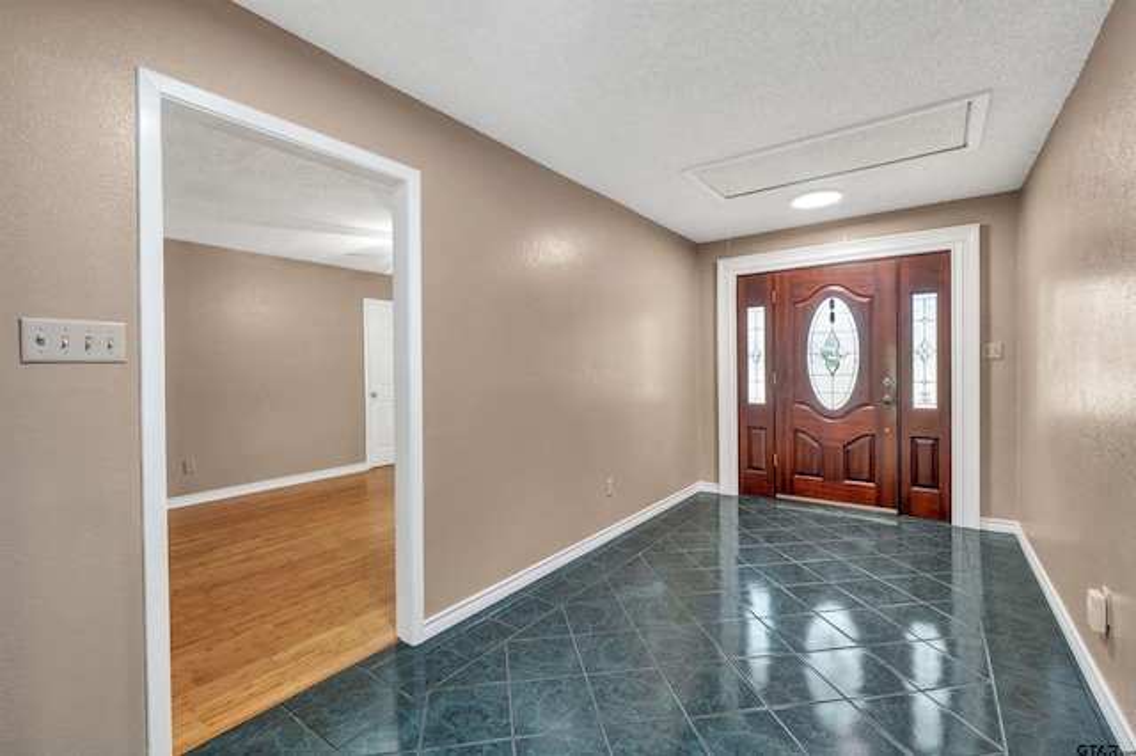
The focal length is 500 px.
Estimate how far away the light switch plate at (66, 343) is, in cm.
133.2
